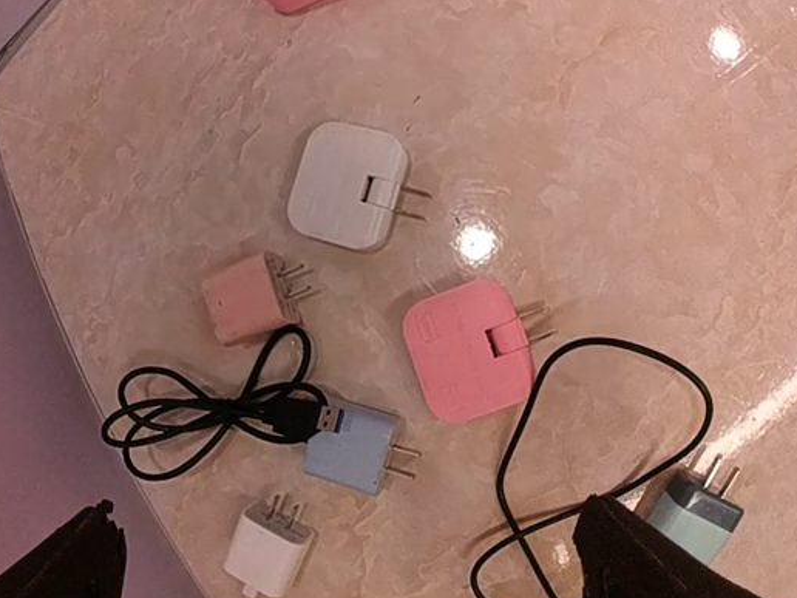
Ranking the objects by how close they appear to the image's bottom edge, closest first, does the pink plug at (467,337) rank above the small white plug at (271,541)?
No
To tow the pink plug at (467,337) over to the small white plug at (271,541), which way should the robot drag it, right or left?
Left
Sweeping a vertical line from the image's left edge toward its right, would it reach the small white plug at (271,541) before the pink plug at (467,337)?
Yes
